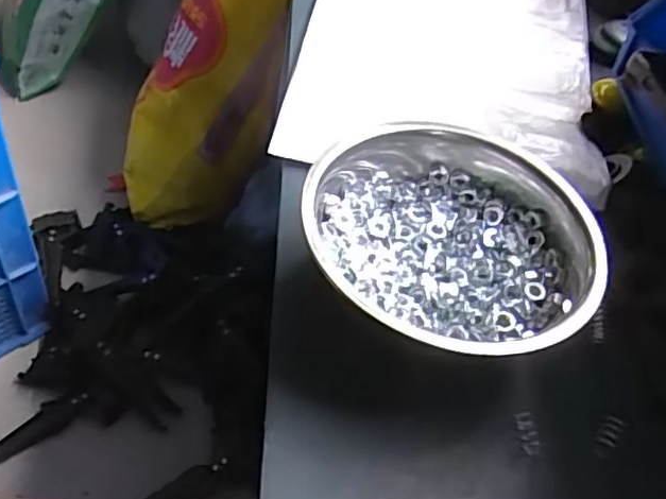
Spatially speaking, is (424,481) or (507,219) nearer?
(424,481)

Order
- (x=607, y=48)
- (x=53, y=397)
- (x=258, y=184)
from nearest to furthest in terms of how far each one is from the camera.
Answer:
(x=607, y=48)
(x=53, y=397)
(x=258, y=184)

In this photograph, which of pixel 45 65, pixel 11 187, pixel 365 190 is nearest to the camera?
pixel 365 190

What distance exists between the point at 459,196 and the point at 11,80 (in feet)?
3.58

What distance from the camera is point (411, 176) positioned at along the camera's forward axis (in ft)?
1.65

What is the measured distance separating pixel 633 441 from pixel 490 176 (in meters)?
0.19

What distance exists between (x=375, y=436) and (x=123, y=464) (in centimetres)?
61.5

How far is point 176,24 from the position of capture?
3.179ft

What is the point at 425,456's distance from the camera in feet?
1.29

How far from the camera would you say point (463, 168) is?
0.49m

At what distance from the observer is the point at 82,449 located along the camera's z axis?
0.89 meters

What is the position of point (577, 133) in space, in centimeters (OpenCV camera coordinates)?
(21.3, -10.3, 60.1)

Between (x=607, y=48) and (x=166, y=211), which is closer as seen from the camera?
(x=607, y=48)

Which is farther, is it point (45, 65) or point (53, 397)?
point (45, 65)

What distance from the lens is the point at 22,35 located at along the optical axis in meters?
1.17

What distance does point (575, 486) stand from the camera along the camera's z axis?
15.65 inches

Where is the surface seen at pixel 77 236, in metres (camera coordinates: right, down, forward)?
(-0.437, -0.022, 1.071)

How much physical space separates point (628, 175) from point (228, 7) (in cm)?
68.9

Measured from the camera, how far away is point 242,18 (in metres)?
1.01

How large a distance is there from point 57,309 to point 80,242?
14.9 centimetres

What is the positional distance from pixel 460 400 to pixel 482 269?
0.09 m

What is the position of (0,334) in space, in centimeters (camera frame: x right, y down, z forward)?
(-50.3, 12.9, 94.0)

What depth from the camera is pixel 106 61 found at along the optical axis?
4.288 feet
